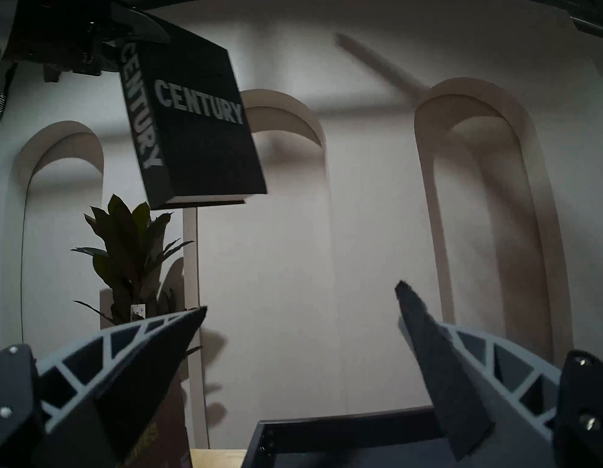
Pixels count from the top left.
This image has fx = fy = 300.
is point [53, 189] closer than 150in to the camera Yep.
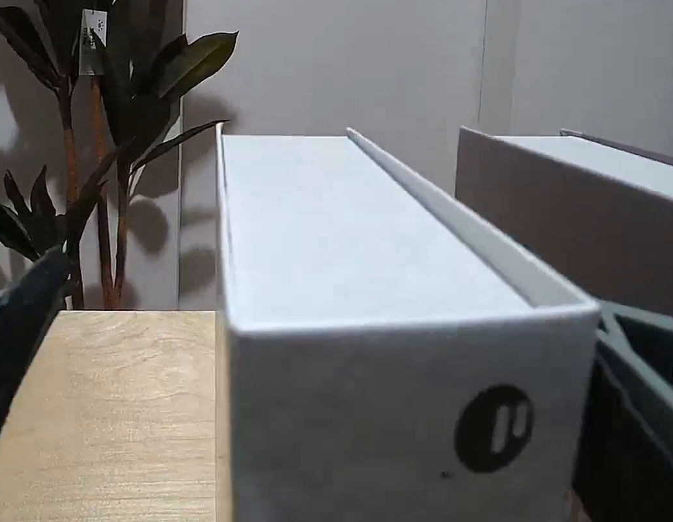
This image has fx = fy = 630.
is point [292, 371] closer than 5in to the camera Yep.
